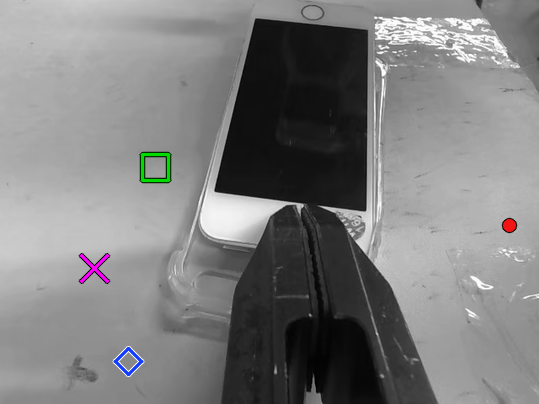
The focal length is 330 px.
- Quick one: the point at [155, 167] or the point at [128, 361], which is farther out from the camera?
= point at [155, 167]
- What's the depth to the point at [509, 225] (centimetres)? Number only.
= 11.4
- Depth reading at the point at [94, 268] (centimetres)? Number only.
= 10.3
